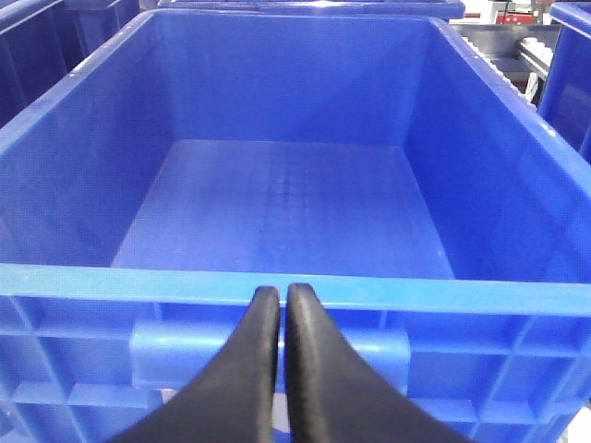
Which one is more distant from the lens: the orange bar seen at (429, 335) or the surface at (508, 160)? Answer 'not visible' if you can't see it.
not visible
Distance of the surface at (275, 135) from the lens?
Depth: 582mm.
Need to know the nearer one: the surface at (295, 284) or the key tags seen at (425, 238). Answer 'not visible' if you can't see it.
not visible
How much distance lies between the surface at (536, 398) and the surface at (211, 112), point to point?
Around 459mm.
